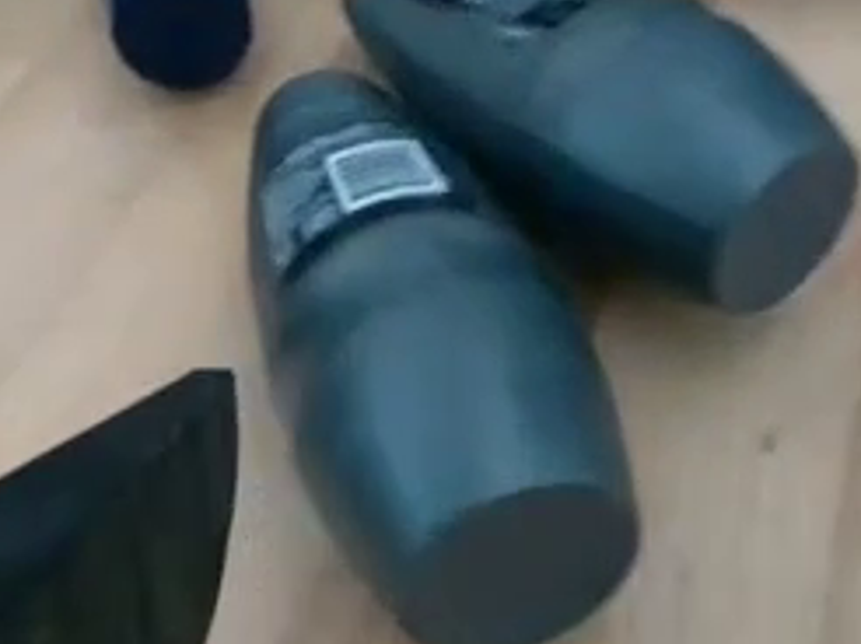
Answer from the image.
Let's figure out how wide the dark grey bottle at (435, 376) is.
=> Approximately 1.7 inches
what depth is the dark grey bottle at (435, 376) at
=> Approximately 5.6 inches
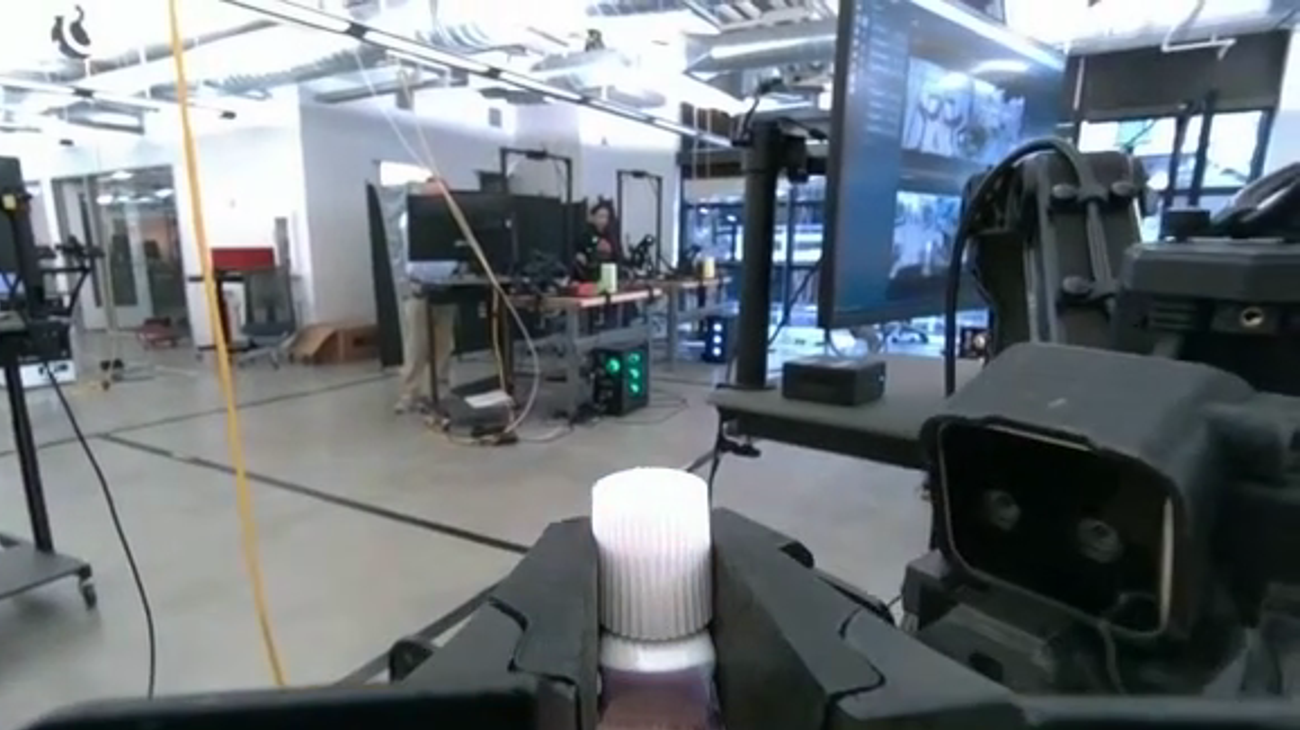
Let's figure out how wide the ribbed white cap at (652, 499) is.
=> Approximately 0.5 inches
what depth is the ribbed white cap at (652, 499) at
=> Approximately 3.6 inches
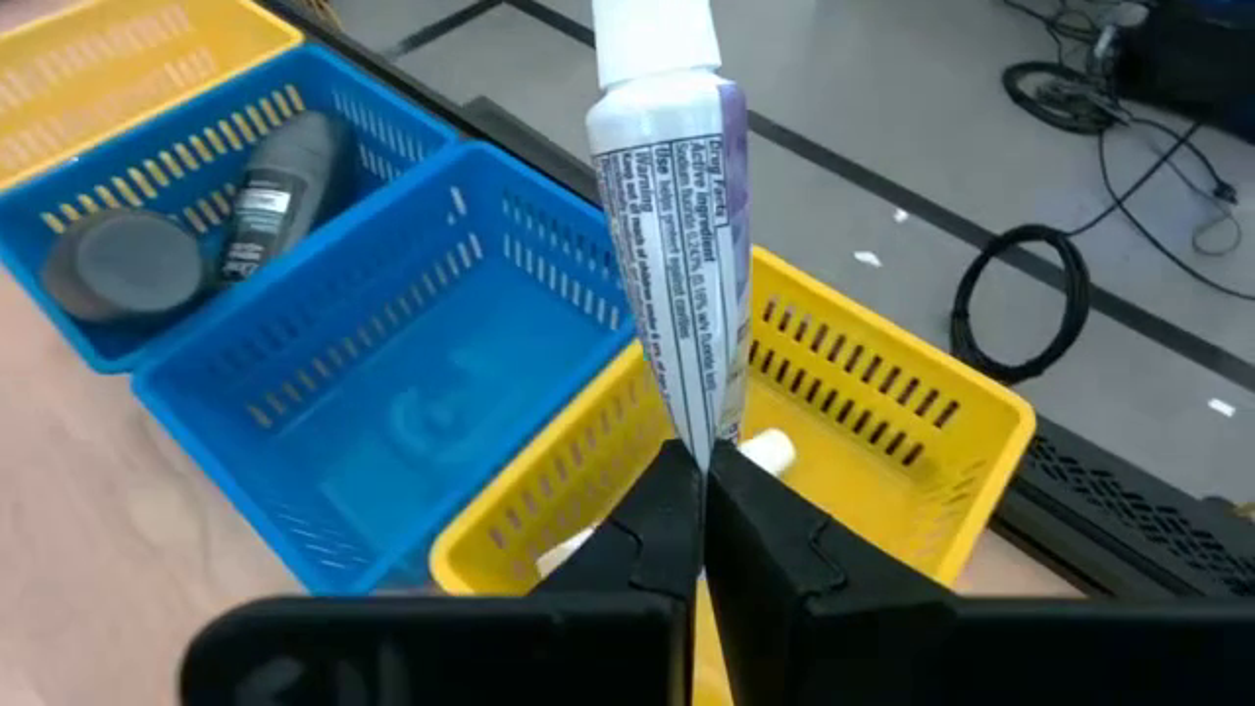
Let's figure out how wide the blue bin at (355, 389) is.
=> Approximately 6.0 inches
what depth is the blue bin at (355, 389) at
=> Approximately 10.3 inches
